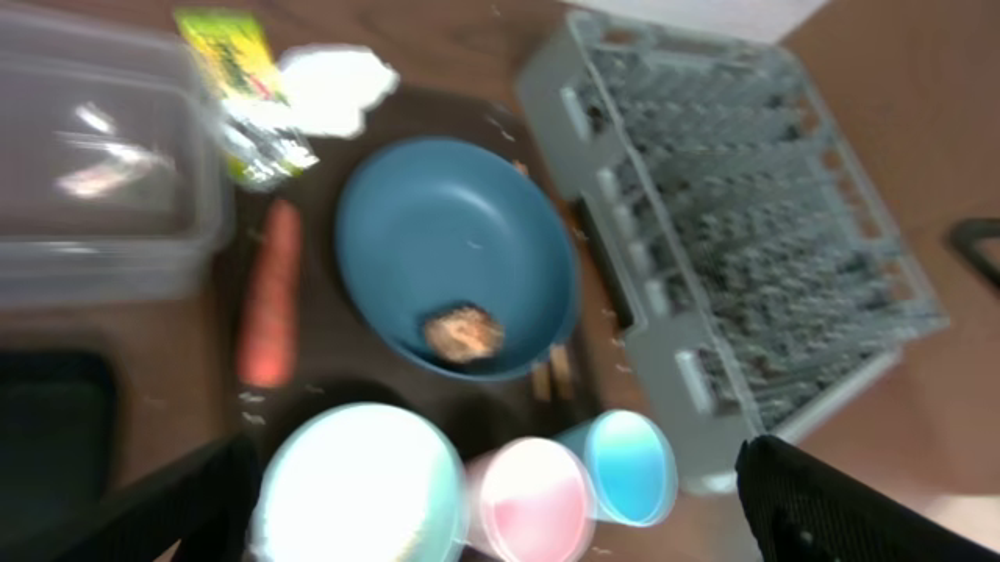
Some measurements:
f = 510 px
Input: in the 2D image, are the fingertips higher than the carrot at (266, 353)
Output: No.
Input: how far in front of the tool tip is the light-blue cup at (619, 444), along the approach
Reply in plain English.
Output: Close to 22.1 cm.
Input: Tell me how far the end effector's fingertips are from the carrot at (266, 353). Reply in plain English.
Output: It's 26.6 cm.
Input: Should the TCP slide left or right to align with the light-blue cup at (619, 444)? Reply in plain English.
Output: Right, I think.
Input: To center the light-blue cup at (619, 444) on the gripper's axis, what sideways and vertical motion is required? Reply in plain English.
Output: Shift 8.8 cm to the right and 20.8 cm down.
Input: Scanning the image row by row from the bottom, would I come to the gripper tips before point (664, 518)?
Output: No.
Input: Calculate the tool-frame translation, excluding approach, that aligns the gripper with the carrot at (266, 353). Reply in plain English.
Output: To line the gripper up with the carrot at (266, 353) in its own frame, it should move 14.8 cm to the left and 10.7 cm down.
